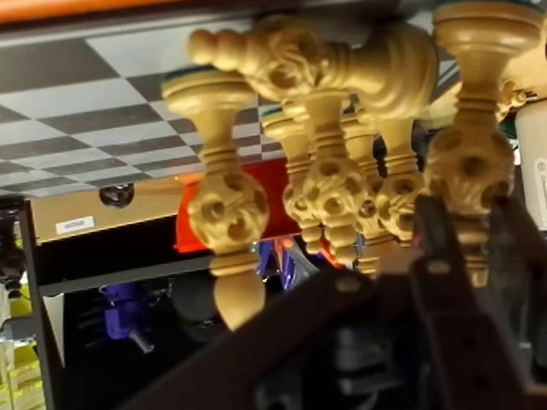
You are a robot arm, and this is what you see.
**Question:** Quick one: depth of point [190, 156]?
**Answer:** ~393 mm

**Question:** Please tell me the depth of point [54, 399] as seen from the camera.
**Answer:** ~1543 mm

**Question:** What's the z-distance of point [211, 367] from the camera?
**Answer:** ~98 mm

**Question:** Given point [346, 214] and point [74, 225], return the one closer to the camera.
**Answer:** Point [346, 214]

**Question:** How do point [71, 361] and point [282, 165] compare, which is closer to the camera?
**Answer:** Point [282, 165]

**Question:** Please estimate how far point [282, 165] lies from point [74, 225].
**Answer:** ~1085 mm

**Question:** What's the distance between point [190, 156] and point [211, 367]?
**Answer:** ~303 mm

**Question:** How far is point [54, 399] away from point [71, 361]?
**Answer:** ~92 mm

